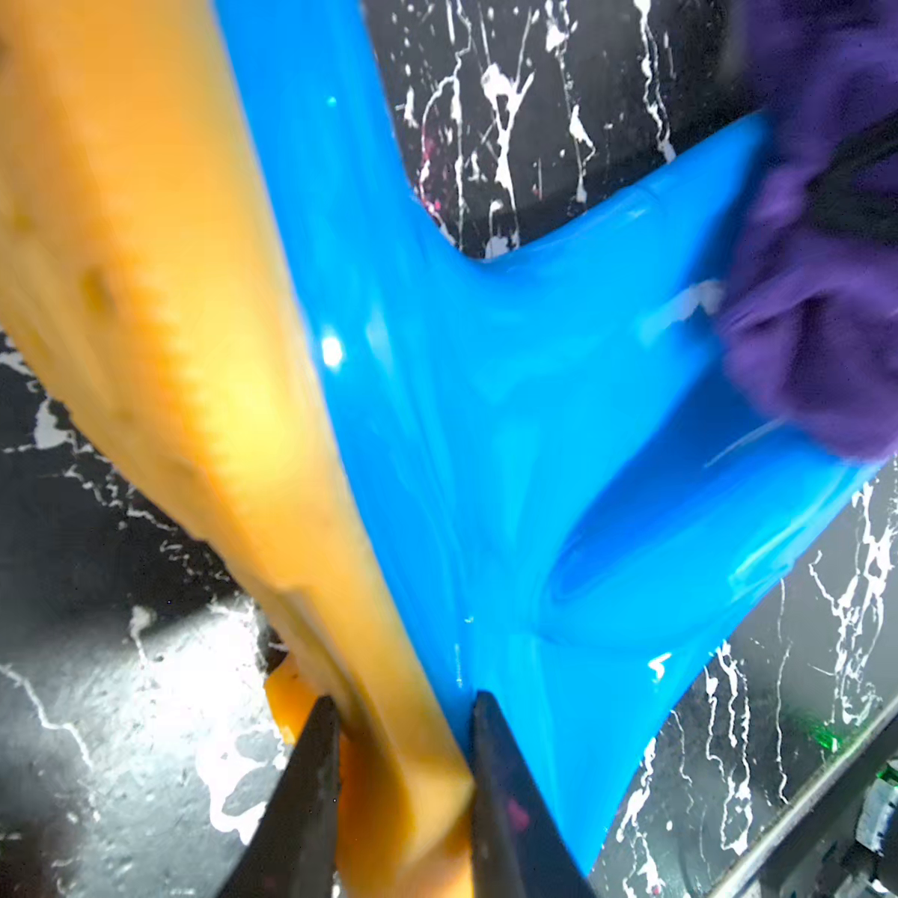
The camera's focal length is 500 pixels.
gripper-frame offset to the purple cloth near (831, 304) - right by 12.5 centimetres, up by 5.5 centimetres and forward by 8.5 centimetres
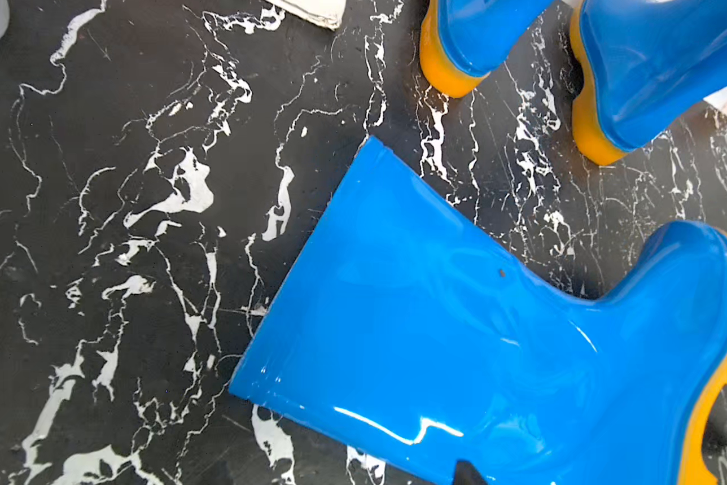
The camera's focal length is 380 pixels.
gripper-frame offset to the boot near (714, 25) - right by 29.4 centimetres, up by 11.4 centimetres and forward by 28.4 centimetres
